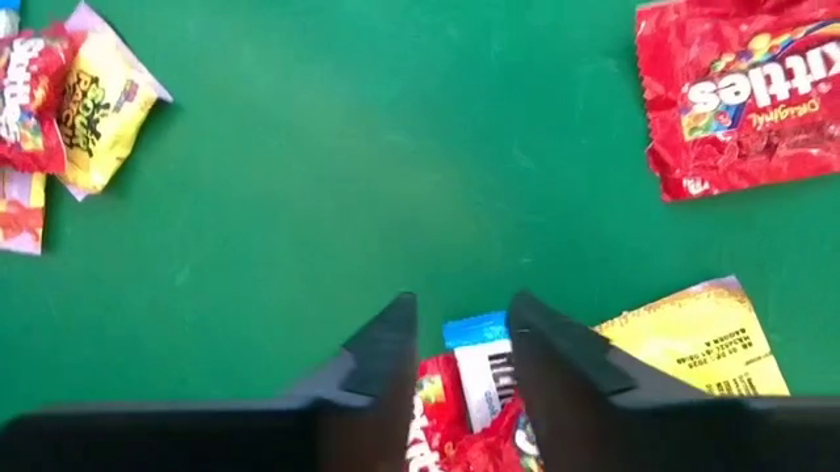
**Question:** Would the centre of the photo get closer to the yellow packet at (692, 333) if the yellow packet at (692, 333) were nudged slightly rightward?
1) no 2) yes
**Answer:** 1

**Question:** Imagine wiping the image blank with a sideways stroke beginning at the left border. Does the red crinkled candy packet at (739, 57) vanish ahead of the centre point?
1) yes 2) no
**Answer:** 2

